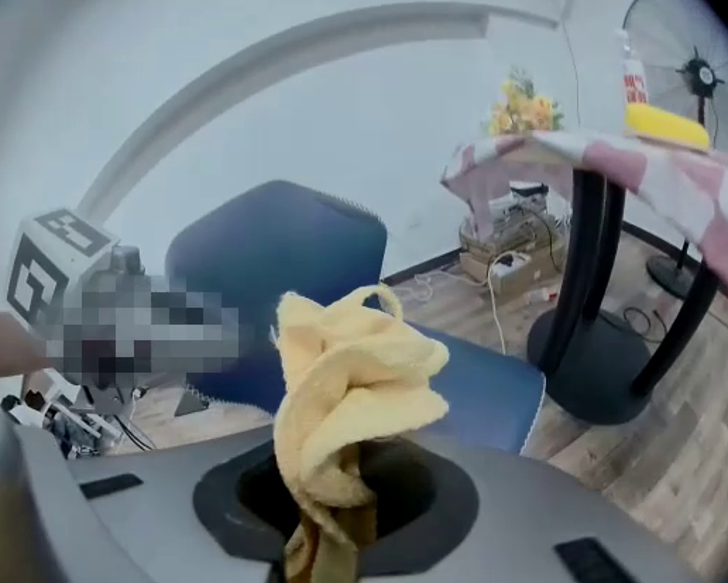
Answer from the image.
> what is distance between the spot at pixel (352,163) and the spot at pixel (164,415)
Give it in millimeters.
2125 mm
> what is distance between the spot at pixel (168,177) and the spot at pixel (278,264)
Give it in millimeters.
1165 mm
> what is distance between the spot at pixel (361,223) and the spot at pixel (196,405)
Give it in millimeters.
1555 mm
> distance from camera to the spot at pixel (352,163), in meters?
1.053 m
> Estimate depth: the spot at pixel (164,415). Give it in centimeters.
102.2 cm
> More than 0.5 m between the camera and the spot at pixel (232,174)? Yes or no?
yes
